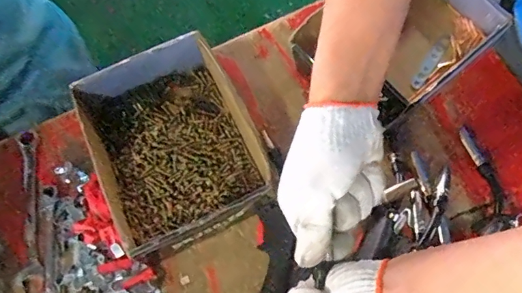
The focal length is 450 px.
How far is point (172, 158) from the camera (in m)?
0.54
